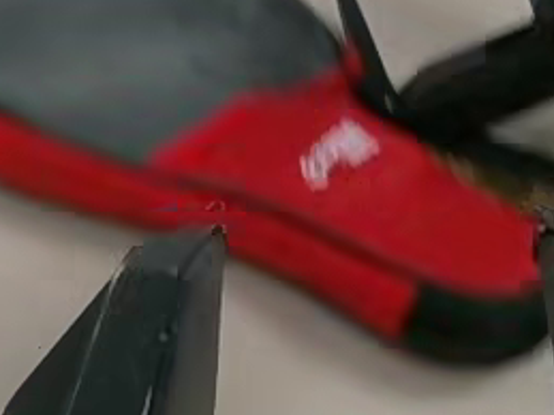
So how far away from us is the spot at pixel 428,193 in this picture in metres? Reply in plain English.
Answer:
Roughly 0.273 m from the viewpoint.
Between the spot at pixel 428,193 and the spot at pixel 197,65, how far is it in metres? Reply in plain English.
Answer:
About 0.106 m apart.
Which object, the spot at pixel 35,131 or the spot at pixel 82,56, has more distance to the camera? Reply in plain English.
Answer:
Farther: the spot at pixel 82,56
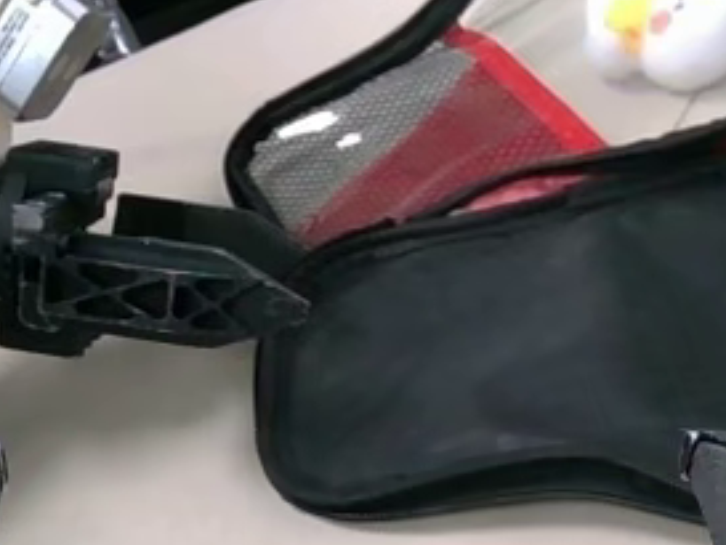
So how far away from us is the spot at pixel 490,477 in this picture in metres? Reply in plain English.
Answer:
Roughly 0.281 m from the viewpoint.
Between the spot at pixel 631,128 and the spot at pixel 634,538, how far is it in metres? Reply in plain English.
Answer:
About 0.194 m apart.
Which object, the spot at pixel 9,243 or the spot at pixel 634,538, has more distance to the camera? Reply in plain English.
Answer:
Farther: the spot at pixel 9,243
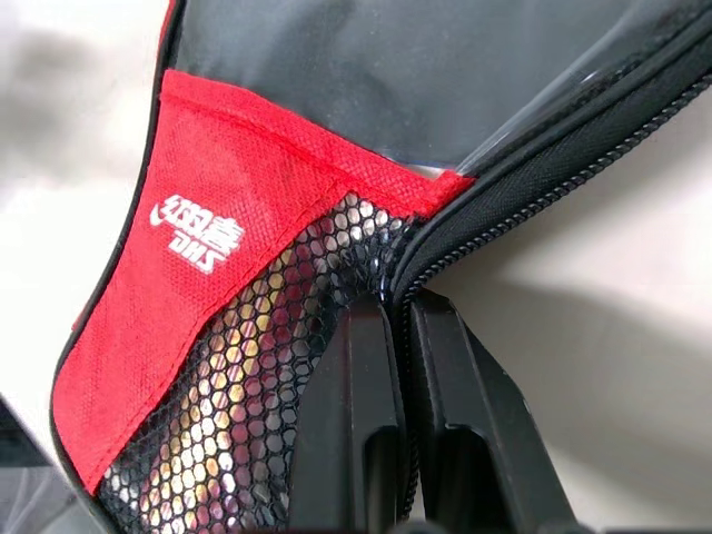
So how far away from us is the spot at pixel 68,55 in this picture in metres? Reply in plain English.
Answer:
Roughly 0.240 m from the viewpoint.
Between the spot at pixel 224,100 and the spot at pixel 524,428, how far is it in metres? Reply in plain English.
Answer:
About 0.110 m apart.
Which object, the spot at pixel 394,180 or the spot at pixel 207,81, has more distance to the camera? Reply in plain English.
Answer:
Farther: the spot at pixel 207,81
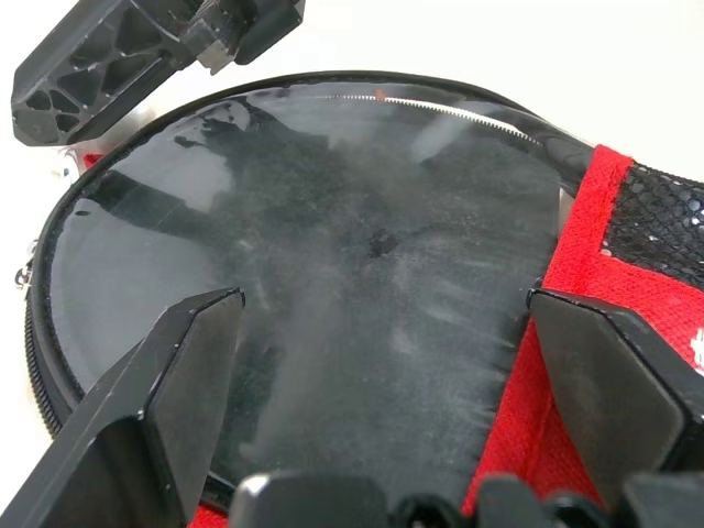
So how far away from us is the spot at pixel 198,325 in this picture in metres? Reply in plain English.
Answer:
Roughly 0.076 m from the viewpoint.
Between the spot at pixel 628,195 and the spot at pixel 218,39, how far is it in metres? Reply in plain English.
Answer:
About 0.126 m apart.
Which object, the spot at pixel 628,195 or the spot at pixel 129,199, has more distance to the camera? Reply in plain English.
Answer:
Farther: the spot at pixel 129,199
